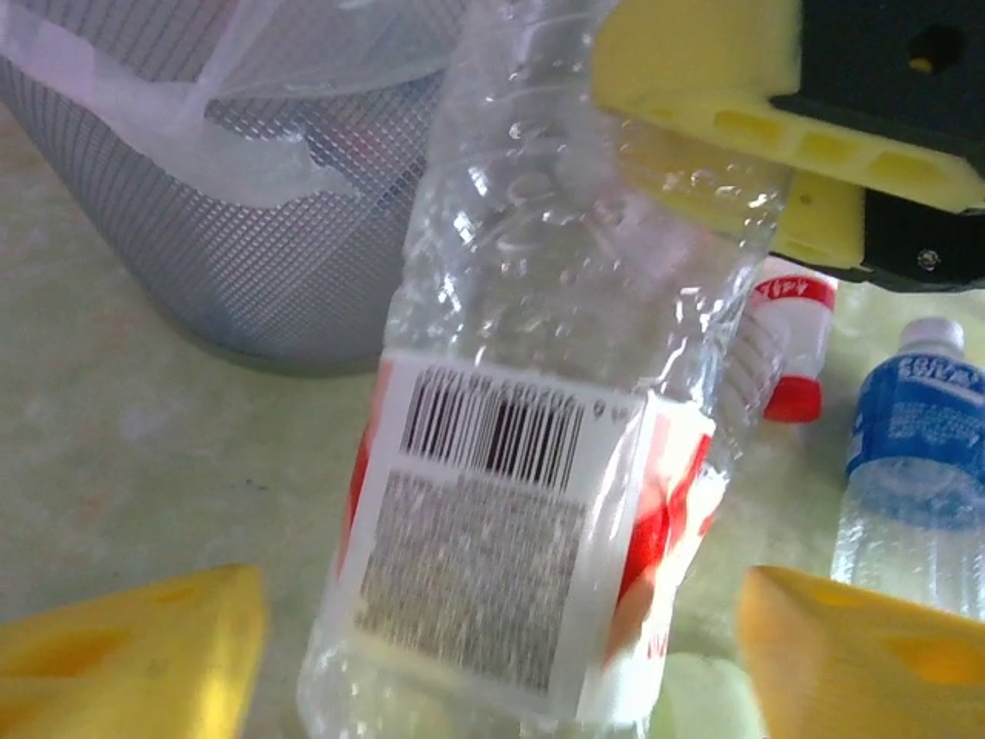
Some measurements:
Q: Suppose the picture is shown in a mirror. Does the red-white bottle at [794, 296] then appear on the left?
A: yes
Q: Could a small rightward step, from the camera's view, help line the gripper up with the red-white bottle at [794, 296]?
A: yes
